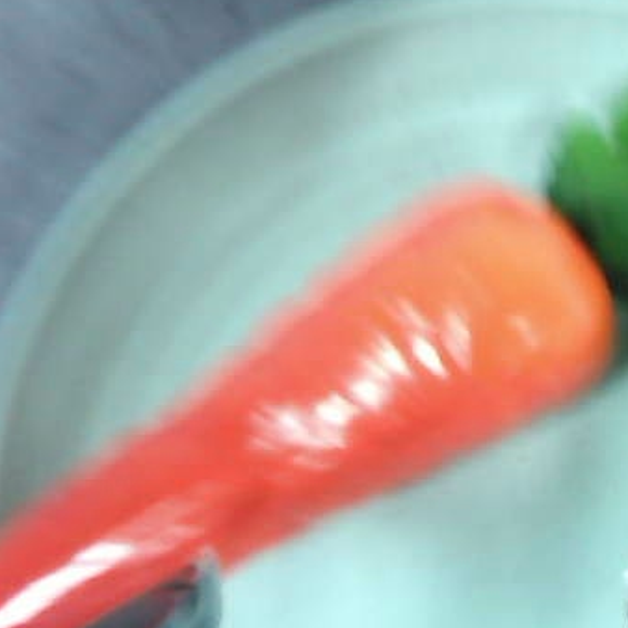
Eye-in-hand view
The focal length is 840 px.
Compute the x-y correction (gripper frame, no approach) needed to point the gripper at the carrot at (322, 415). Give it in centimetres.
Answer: 1.8 cm left, 2.2 cm up.
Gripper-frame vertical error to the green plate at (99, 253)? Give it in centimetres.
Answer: 3.8 cm up.
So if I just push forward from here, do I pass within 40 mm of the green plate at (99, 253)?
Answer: No.
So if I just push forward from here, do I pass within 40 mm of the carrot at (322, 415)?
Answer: Yes.
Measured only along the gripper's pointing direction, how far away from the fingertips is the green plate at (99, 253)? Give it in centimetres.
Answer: 7.8 cm.
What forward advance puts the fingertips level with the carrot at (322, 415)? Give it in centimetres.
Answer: 1.6 cm.
